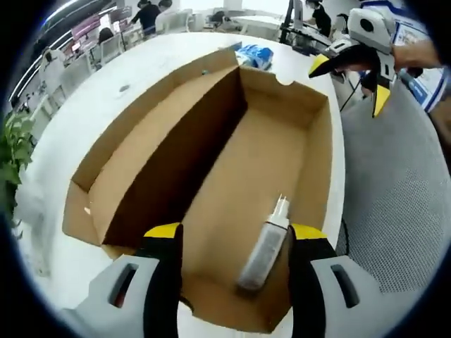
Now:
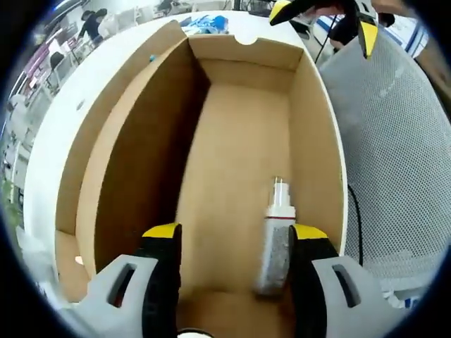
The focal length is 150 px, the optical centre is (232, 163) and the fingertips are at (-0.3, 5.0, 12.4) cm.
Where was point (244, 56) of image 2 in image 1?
[279, 93]
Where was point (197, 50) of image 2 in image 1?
[244, 78]
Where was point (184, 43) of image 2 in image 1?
[236, 70]
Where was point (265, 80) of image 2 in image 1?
[291, 115]
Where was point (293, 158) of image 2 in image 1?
[299, 183]
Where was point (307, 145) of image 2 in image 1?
[311, 174]
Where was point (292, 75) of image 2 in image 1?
[314, 116]
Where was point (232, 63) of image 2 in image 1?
[269, 95]
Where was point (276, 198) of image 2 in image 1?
[277, 210]
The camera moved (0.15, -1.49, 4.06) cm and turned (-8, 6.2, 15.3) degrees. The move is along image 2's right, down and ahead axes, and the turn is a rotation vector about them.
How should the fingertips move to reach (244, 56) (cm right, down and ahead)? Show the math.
Match in image 1: (279, 93)
Lens distortion: too large to triangulate
Depth by eye ≈ 16.2 cm
Right of the camera ≈ 1.6 cm
Down from the camera ≈ -14.2 cm
From the fingertips = (right, down, depth) − fingertips = (1.6, -14.2, 16.2) − (-0.3, 5.0, 12.4) = (1.9, -19.2, 3.8) cm
Between the fingers? no
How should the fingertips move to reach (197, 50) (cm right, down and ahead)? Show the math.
Match in image 1: (244, 78)
Lens distortion: too large to triangulate
Depth by eye ≈ 15.5 cm
Right of the camera ≈ -4.6 cm
Down from the camera ≈ -15.2 cm
From the fingertips = (right, down, depth) − fingertips = (-4.6, -15.2, 15.5) − (-0.3, 5.0, 12.4) = (-4.3, -20.2, 3.1) cm
Between the fingers? no
